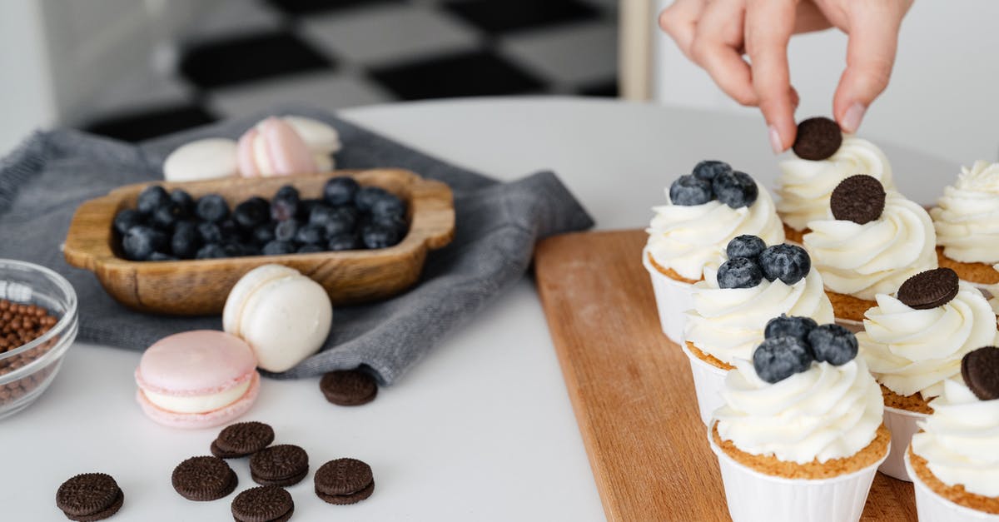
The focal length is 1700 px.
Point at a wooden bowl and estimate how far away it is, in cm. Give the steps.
Pixel: (223, 274)
Edges: (70, 262), (454, 229)
Size in pixels = sqrt((454 - 70)^2 + (262 - 229)^2) = 385 px
True size: about 17.8 cm
Depth = focal length * true size / size in pixels = 1700 * 17.8 / 385 = 78.6 cm
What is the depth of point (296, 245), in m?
0.805
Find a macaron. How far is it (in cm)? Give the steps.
Pixel: (196, 379)
Edges: (139, 387), (256, 372)
Size in pixels = sqrt((256 - 139)^2 + (387 - 372)^2) = 118 px
True size: about 5.0 cm
Depth = focal length * true size / size in pixels = 1700 * 5.0 / 118 = 72.0 cm
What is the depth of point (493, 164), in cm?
97.6
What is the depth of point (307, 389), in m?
0.748
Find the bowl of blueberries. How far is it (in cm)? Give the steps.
Pixel: (259, 232)
Edges: (64, 250), (454, 223)
Size in pixels = sqrt((454 - 64)^2 + (250 - 223)^2) = 391 px
True size: about 18.4 cm
Depth = focal length * true size / size in pixels = 1700 * 18.4 / 391 = 80.0 cm
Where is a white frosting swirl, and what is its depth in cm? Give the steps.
Pixel: (802, 411)
Edges: (714, 415), (882, 409)
Size in pixels = sqrt((882 - 714)^2 + (415 - 409)^2) = 168 px
True size: about 6.1 cm
Depth = focal length * true size / size in pixels = 1700 * 6.1 / 168 = 61.7 cm
